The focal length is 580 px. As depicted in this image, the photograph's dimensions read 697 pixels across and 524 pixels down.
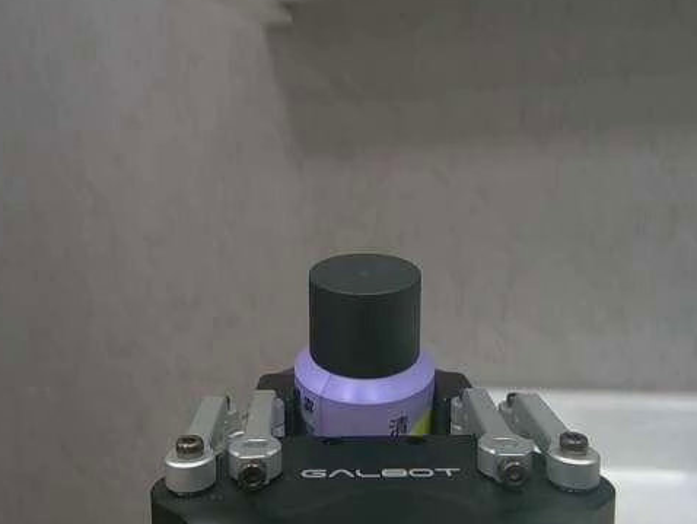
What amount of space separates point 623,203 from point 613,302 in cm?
9.1

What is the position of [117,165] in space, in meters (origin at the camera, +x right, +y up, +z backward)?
(-0.240, 0.100, -0.585)

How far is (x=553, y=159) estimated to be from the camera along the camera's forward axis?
1.668ft

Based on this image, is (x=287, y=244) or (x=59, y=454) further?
(x=59, y=454)

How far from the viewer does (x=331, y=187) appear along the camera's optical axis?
55.1cm

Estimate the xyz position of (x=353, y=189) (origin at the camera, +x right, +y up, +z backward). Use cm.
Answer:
(0.4, 7.0, -54.8)

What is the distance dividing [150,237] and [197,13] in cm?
22.8

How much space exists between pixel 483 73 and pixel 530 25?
5.3 cm

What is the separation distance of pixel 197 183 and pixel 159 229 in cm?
6.8

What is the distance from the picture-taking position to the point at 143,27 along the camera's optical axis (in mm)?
544

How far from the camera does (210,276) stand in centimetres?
60.0

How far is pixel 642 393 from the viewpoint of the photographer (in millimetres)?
540

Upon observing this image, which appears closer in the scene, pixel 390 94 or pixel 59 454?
pixel 390 94

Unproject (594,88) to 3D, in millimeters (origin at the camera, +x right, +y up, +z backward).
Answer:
(208, 147, -488)

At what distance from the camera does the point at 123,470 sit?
69.3 centimetres

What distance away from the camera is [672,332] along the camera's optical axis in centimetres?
52.5

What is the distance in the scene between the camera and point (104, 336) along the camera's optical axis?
642 millimetres

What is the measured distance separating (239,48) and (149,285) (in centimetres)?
26.5

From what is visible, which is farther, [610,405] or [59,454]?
[59,454]

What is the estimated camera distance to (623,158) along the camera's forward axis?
0.497 meters

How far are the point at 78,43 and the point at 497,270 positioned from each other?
469 millimetres
